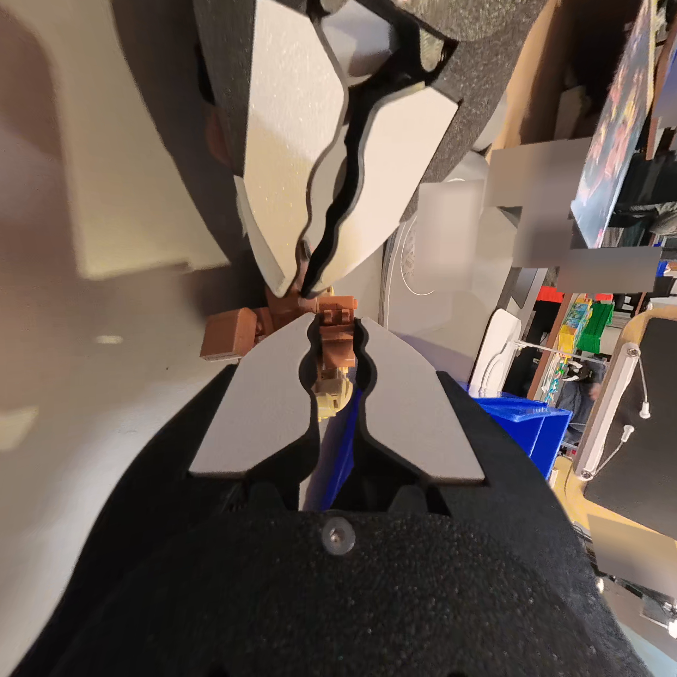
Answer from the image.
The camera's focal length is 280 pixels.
pixel (165, 334) camera depth: 15.1 cm
distance between pixel (39, 403) and pixel (388, 255): 23.3 cm
farther one between pixel (33, 237) and pixel (622, 348): pixel (622, 348)
pixel (388, 255) depth from viewpoint: 24.3 cm
pixel (622, 348) ↔ pixel (329, 464) distance: 45.8 cm
